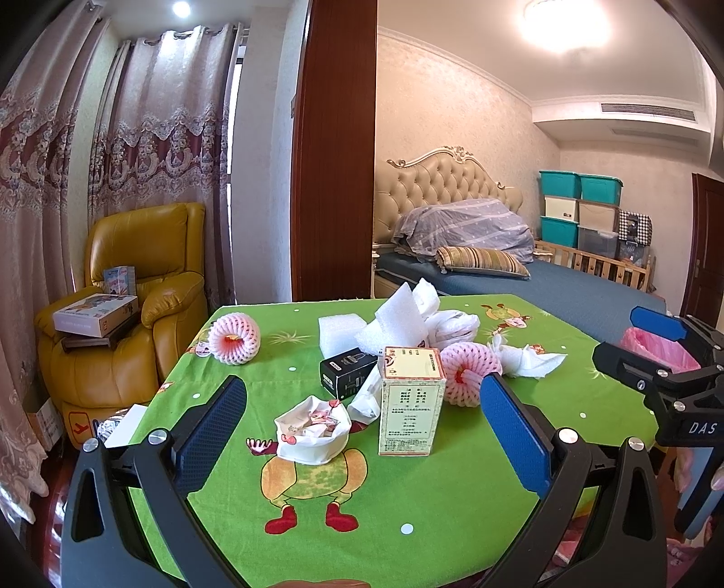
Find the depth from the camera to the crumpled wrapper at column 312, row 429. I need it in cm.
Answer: Around 24.6 centimetres
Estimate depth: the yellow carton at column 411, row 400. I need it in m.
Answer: Around 0.218 metres
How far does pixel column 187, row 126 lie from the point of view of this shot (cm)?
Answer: Around 131.4 centimetres
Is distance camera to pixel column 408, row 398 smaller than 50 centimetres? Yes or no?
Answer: Yes
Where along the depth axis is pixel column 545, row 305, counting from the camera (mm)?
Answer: Around 1053 millimetres
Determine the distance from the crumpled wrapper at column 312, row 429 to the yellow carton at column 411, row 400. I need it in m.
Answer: Around 0.103 metres
